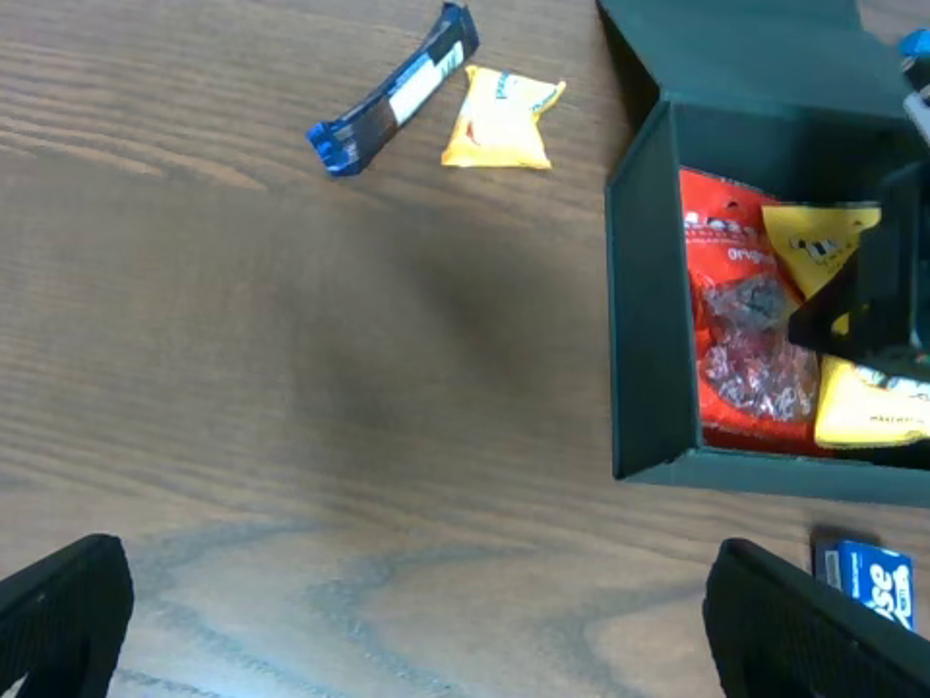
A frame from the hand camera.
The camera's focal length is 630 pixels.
To line up with the red bag located at <754, 369>, the gripper must shift right.
The forward distance from the fingertips along the tool axis to the red bag located at <754, 369> is 20.4 centimeters.
The alignment correction needed for the yellow bag located at <496, 142> in the end effector's frame is 4.8 centimeters right and 2.0 centimeters up.
Expressed in the hand's own frame, the displacement to the dark blue snack packet located at <345, 138> is 3.9 centimeters left, 2.3 centimeters up and 29.8 centimeters forward.
The yellow bag located at <496, 142> lies at roughly 36.4 centimeters from the camera.
